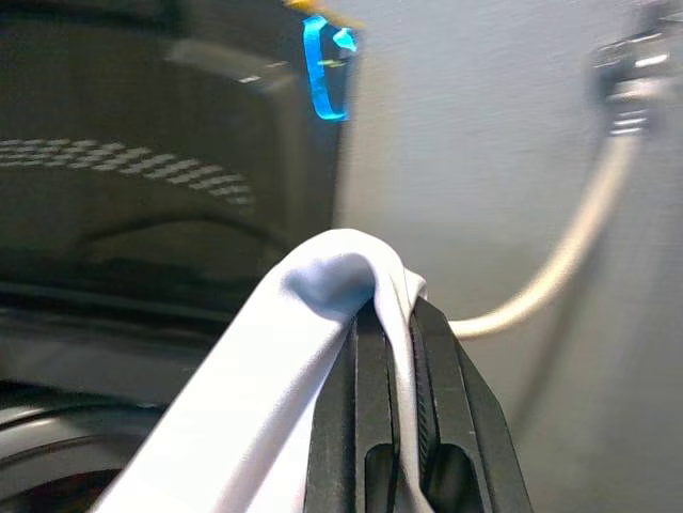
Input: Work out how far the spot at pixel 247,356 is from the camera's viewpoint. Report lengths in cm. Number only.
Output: 9.9
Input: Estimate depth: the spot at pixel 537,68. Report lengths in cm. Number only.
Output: 36.9
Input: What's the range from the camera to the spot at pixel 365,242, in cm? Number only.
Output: 9.4
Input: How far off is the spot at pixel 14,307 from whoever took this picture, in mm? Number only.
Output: 396
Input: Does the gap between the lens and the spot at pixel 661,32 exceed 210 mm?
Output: yes
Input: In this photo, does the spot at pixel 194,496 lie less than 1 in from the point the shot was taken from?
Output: no
